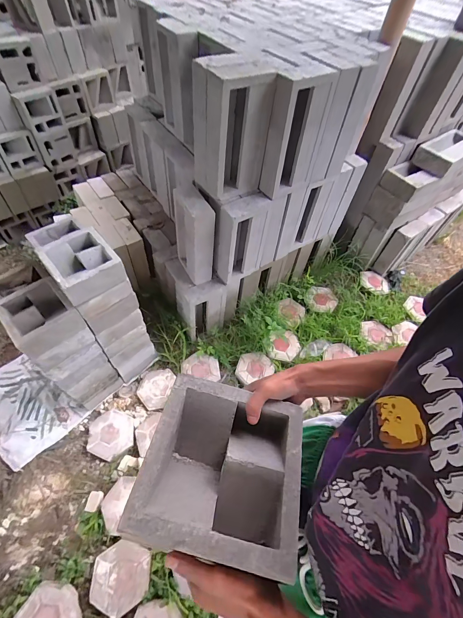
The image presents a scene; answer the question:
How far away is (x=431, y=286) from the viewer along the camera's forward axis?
201.9cm

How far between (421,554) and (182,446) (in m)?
0.301

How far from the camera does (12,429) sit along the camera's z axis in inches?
51.90

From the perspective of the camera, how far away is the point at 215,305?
1.496 meters

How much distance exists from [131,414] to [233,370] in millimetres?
546

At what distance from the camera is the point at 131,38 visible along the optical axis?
1.605 m

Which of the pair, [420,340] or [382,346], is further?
[382,346]

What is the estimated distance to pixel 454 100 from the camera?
164.6 centimetres

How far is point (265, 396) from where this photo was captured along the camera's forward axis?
16.71 inches

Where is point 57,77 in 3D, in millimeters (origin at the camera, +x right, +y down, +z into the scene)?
(-888, -1174, 1476)

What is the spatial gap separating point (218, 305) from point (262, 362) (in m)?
0.397

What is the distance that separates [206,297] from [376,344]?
1023 millimetres

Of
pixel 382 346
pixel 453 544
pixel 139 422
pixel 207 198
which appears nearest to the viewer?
pixel 453 544

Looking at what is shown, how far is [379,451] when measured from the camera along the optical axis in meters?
0.282

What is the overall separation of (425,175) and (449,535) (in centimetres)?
182.6

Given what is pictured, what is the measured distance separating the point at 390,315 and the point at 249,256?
1012 millimetres

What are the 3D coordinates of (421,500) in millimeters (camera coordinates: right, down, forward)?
(153, 154, 234)

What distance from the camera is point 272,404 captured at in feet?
1.434

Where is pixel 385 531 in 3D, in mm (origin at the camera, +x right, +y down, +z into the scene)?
(141, 204, 266)

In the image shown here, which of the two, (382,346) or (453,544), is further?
(382,346)

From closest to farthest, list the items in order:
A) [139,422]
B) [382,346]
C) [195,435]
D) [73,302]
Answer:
[195,435] → [73,302] → [139,422] → [382,346]

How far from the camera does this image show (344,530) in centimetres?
29.9
